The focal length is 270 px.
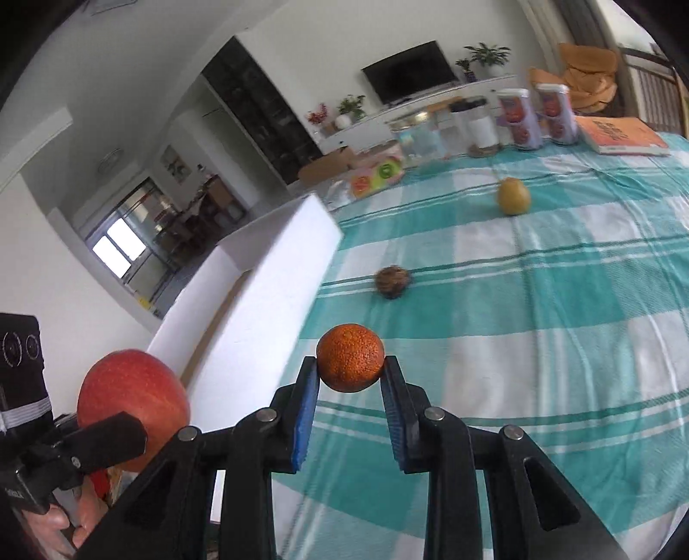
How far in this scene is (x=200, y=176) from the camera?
12.592 feet

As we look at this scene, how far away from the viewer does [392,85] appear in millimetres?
2083

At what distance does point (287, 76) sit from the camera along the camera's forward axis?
2.212 m

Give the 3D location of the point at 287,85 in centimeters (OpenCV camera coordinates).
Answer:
(-71.3, -242.4, 228.3)

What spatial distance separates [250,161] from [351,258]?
4.795 meters

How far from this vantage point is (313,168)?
273.1 centimetres

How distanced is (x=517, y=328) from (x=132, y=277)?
18.926 ft

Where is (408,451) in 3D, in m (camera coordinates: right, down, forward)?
(0.017, 0.045, 0.067)

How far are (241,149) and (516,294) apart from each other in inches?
199.29

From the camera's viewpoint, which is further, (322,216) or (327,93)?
(327,93)

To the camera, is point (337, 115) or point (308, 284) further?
point (337, 115)

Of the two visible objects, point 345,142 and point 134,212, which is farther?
point 134,212

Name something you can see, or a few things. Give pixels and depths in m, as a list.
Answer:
- dark brown wrinkled fruit [391, 282]: 0.293 m
- yellow-green fruit [513, 196]: 0.263 m

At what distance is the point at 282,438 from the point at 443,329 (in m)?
0.202

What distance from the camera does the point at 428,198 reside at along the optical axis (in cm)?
41.5

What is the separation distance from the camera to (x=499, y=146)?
0.399 meters

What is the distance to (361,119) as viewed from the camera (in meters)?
2.460

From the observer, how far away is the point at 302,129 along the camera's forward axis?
2703 millimetres
